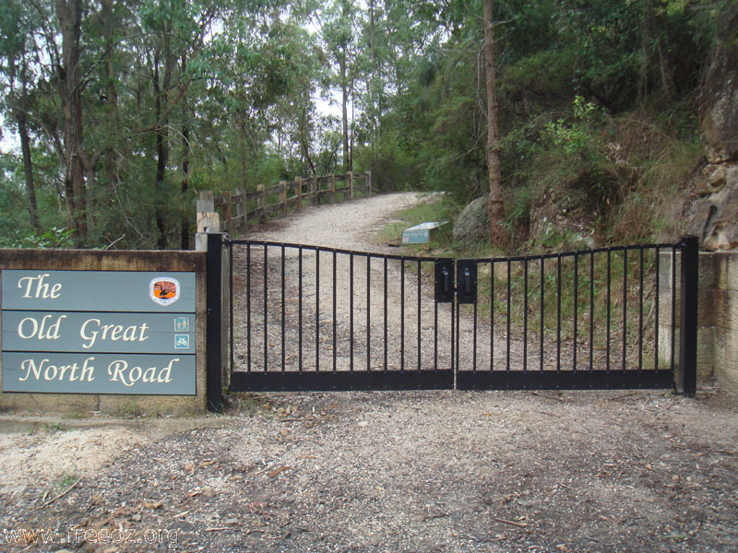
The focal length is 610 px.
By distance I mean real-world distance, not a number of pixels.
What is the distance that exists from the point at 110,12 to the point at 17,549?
36.5ft

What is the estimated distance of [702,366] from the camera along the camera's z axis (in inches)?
244

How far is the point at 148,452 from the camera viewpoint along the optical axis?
464 cm

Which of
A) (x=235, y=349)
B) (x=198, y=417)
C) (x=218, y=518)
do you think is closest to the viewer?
(x=218, y=518)

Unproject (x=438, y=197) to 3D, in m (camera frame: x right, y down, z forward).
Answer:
(2.17, -2.46, 19.16)

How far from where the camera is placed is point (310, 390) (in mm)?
5555

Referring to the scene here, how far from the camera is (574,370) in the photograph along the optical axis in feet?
18.7

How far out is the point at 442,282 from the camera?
586 cm

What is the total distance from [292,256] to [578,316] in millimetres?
7221

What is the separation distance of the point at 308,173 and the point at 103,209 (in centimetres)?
2060

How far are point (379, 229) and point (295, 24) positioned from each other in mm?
6287

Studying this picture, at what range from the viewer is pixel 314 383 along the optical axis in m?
5.54

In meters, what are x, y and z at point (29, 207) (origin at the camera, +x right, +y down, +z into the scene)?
(-7.11, -1.44, 12.84)

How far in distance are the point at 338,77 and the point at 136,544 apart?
3503 centimetres

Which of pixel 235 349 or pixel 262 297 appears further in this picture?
pixel 262 297

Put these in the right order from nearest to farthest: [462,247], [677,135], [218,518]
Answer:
[218,518], [677,135], [462,247]

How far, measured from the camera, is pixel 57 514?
12.3ft

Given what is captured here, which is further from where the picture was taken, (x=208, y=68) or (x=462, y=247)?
(x=462, y=247)

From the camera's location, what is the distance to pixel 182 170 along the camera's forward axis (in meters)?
14.2

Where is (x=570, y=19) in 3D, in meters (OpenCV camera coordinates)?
(3.72, -4.74, 11.33)

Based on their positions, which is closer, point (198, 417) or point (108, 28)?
point (198, 417)

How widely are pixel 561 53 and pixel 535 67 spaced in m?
0.61

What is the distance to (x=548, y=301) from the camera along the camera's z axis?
9.88 meters
